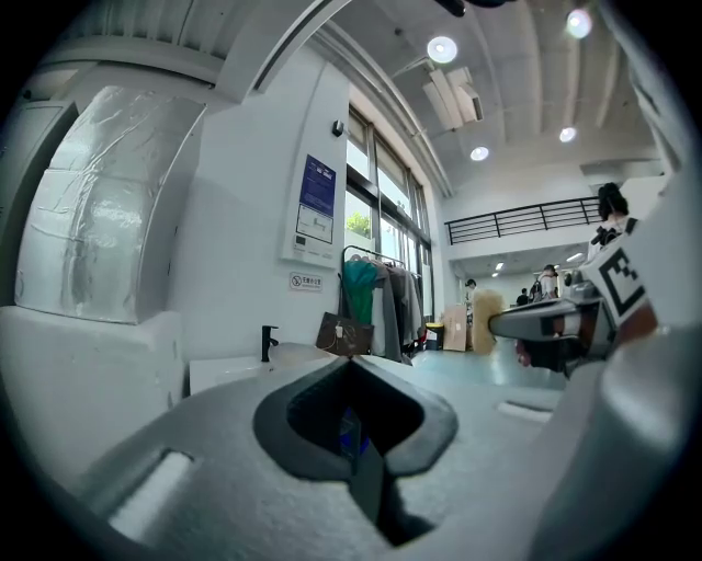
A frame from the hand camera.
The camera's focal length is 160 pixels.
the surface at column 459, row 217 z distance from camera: 191 in
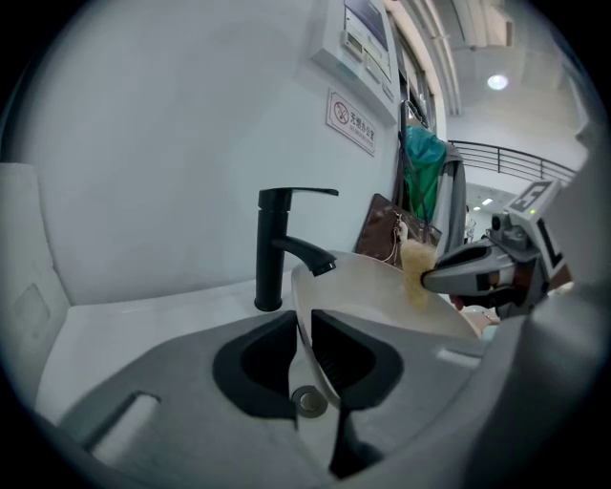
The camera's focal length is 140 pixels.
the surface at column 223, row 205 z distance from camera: 9 in
